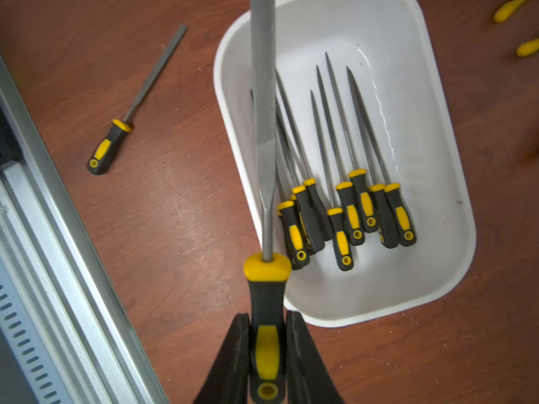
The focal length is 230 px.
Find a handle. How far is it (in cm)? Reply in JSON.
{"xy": [101, 160], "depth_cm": 23.7}
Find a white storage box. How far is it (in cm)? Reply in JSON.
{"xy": [372, 34], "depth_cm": 21.3}
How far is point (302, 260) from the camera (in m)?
0.23
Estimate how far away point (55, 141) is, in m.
0.25
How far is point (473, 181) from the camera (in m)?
0.24
